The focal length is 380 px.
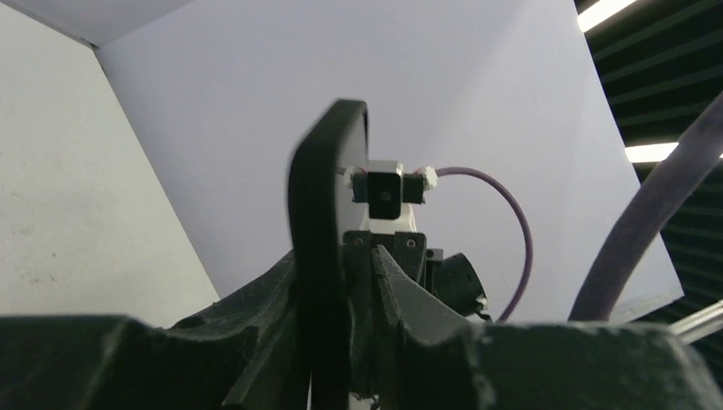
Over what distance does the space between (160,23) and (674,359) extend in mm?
920

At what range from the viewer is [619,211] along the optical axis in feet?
2.740

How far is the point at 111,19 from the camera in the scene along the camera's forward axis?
27.48 inches

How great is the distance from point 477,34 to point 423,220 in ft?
1.311

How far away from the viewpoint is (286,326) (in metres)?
0.085

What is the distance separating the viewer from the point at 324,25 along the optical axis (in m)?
0.771

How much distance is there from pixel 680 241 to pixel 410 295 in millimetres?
2982

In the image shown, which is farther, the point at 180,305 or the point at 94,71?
the point at 94,71

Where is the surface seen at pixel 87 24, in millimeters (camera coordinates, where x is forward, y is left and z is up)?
(679, 497, 327)

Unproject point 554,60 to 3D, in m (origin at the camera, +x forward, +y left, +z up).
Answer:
(0.810, -0.408, 0.305)

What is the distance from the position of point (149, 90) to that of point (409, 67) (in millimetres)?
526

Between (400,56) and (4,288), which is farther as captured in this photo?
(400,56)

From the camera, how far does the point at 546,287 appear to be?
0.829 meters

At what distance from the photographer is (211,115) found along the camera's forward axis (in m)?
0.765

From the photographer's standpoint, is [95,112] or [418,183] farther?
[95,112]

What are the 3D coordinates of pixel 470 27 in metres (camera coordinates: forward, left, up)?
(0.793, -0.225, 0.367)

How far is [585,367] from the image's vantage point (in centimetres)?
3.1

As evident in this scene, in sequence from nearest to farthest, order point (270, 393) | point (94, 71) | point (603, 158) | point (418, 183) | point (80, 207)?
point (270, 393) → point (418, 183) → point (80, 207) → point (94, 71) → point (603, 158)

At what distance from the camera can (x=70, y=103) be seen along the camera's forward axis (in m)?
0.563

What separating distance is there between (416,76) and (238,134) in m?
0.381

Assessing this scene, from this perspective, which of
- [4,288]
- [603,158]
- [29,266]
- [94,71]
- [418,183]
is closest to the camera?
[418,183]

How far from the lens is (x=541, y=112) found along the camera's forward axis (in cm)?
81.3

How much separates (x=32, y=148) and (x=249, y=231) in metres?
0.388
